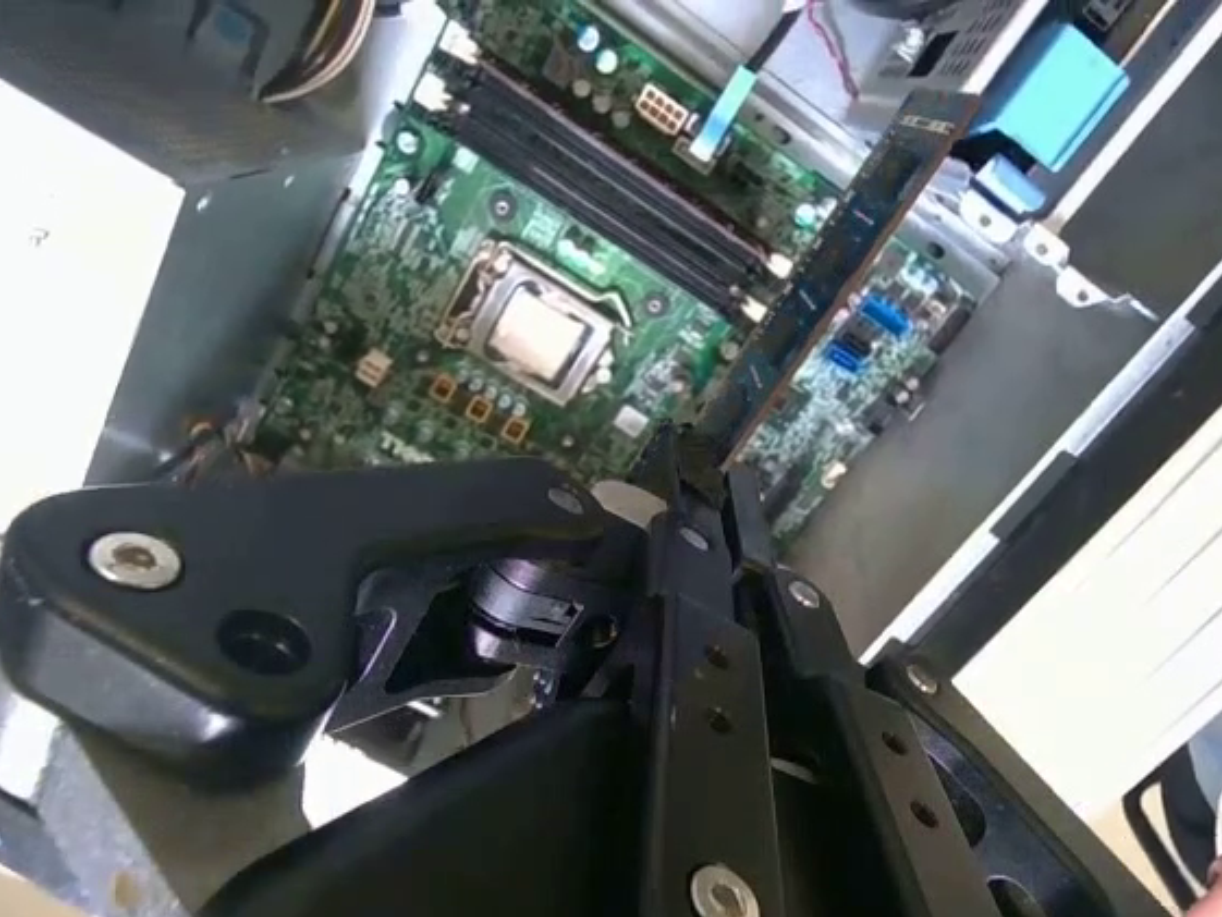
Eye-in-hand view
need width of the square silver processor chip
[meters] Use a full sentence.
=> The physical width of the square silver processor chip comes out to 0.067 m.
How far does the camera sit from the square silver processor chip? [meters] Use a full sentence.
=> Looking through the camera, the square silver processor chip is about 0.373 m away.
